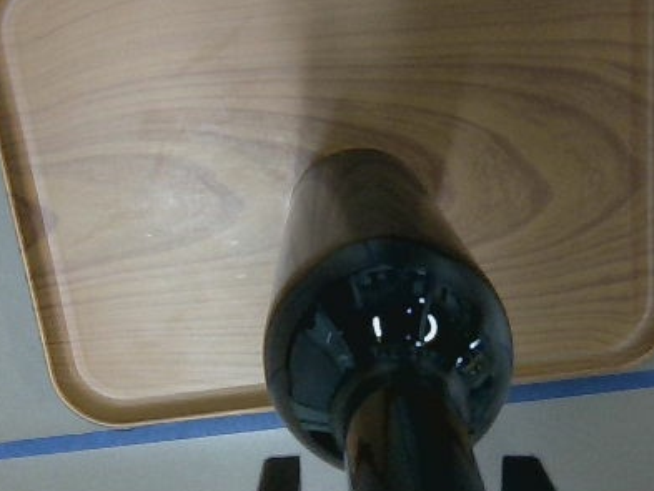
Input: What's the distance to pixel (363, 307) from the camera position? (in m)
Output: 0.206 metres
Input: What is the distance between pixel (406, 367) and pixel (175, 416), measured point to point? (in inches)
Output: 9.2 inches
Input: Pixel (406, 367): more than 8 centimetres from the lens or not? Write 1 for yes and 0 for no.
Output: 1
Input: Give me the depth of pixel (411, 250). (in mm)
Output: 217 millimetres
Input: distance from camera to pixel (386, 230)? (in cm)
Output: 23.1 centimetres
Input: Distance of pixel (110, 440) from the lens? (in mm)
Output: 407 millimetres
